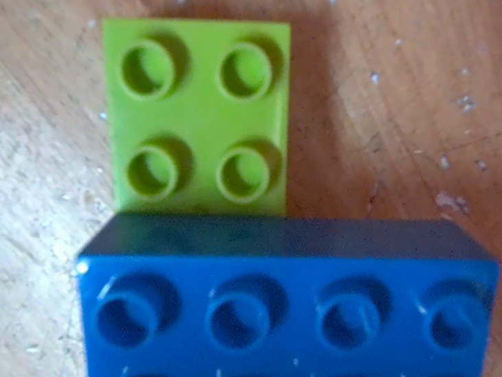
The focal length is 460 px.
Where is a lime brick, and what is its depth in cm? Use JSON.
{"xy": [194, 75], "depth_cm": 7.7}
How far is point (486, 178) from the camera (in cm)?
10.4
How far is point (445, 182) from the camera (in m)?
0.104
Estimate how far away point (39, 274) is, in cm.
10.5
